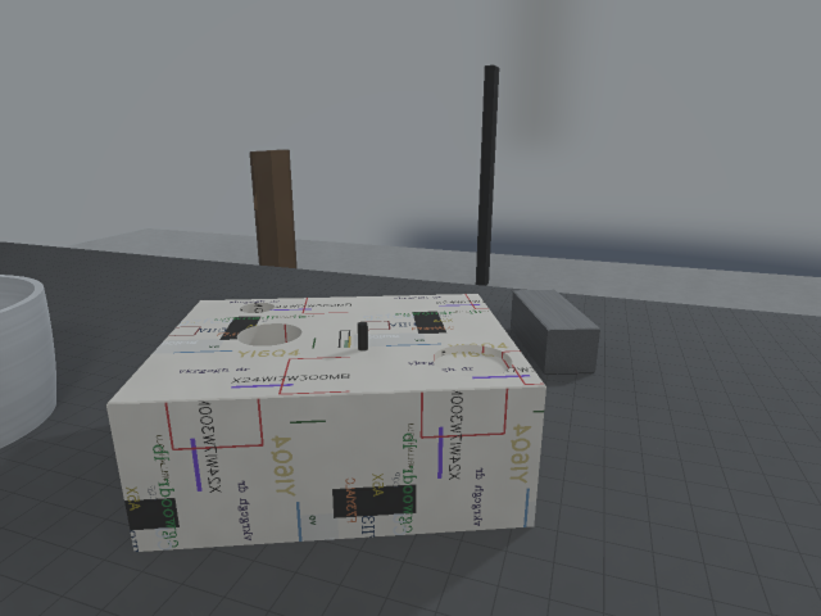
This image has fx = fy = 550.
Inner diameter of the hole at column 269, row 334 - 1 inch
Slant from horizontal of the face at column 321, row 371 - 0°
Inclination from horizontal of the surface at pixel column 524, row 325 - 90°
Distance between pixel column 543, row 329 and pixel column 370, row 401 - 7 inches
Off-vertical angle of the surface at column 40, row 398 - 8°
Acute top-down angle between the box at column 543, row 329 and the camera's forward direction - 5°
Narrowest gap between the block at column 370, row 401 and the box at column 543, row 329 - 2 inches
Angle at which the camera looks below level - 18°
